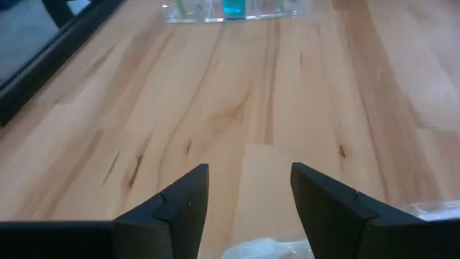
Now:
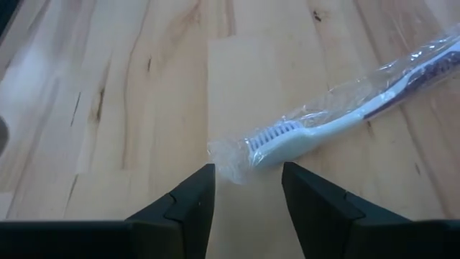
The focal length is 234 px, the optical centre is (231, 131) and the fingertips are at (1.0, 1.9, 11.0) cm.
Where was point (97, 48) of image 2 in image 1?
[143, 115]
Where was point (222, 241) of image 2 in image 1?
out of view
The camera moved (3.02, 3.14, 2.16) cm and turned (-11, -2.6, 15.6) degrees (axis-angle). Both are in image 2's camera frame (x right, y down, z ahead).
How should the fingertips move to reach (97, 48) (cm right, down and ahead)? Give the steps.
Match in image 1: (143, 115)
Lens distortion: small
Corrected for the turn = (143, 115) rotated by (11, 2.6, -15.6) degrees = (146, 93)
Shift in x = 146 - 97 = 49 px
Pixels from centre = 146 - 231 = -85 px
Depth = (focal length * move right - pixels from centre * move ahead) / shift = (234 * 3.02 - (-85) * 2.16) / 49 = (706.68 - (-183.6)) / 49 = 890.28 / 49 = 18.2 cm
Right of the camera: about -10.6 cm
Down from the camera: about -6.6 cm
From the fingertips = (right, down, depth) - fingertips = (-10.6, -6.6, 18.2) - (1.0, 1.9, 11.0) = (-11.6, -8.5, 7.2) cm
Would the fingertips close on that exact spot? no
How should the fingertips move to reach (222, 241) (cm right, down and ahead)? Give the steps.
Match in image 1: out of view, so can't triangulate
Depth: about 10.4 cm
Right of the camera = (x - centre x) * depth / focal length = (222 - 231) * 10.4 / 234 = -0.4 cm
Down from the camera = (y - centre y) * depth / focal length = (241 - 131) * 10.4 / 234 = 4.9 cm
From the fingertips = (right, down, depth) - fingertips = (-0.4, 4.9, 10.4) - (1.0, 1.9, 11.0) = (-1.4, 3.0, -0.6) cm
Would the fingertips close on that exact spot? no
